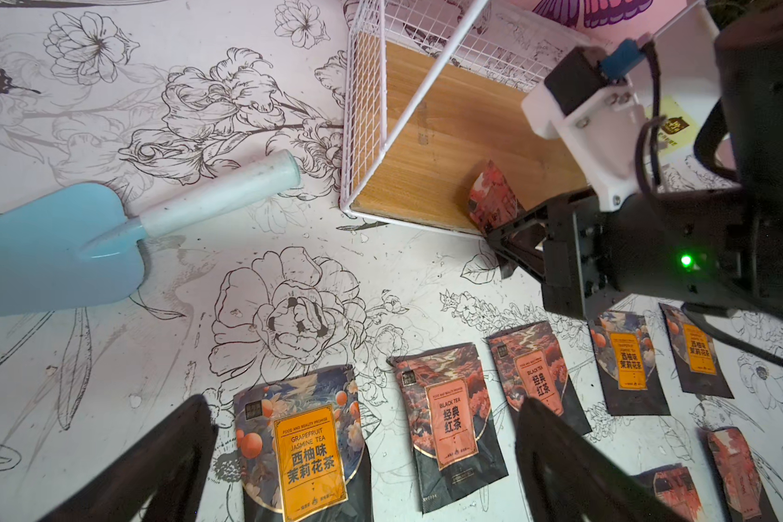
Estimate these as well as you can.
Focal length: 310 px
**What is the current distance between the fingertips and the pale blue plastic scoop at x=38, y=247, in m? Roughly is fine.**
0.21 m.

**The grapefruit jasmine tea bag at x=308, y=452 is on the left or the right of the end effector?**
Left.

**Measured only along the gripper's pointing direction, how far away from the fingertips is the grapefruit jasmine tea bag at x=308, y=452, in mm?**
50 mm.

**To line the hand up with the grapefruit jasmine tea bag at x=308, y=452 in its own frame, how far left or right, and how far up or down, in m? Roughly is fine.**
0.03 m to the left, 0.10 m down.

